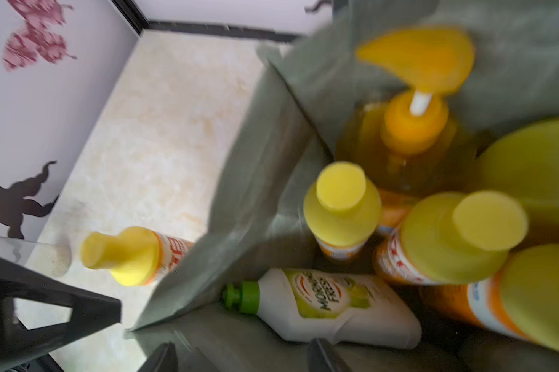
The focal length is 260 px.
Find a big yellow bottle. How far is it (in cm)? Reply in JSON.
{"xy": [454, 239], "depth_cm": 13.4}
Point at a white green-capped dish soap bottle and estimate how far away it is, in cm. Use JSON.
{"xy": [311, 304], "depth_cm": 25.6}
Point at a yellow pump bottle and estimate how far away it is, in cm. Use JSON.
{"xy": [405, 139], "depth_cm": 16.1}
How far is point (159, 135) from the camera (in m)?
0.541
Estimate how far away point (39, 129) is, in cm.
58.8
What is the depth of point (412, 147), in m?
0.166
